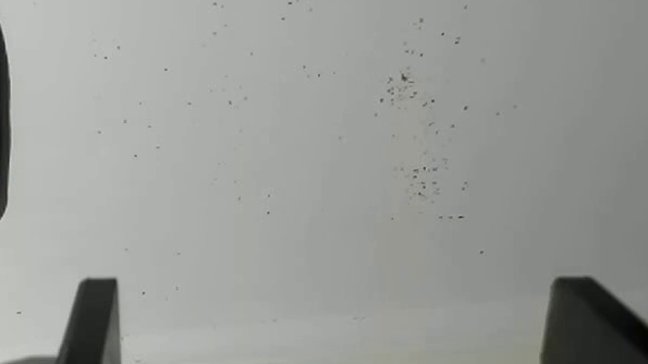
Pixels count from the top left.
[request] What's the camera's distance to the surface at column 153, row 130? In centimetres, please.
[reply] 47.7
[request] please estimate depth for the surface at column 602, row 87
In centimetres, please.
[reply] 48.4
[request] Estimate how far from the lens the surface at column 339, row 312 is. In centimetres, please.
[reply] 52.7
